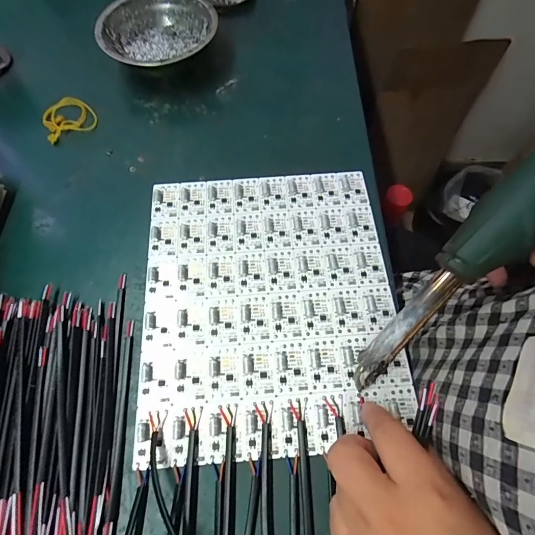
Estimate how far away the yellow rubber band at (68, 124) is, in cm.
35.7
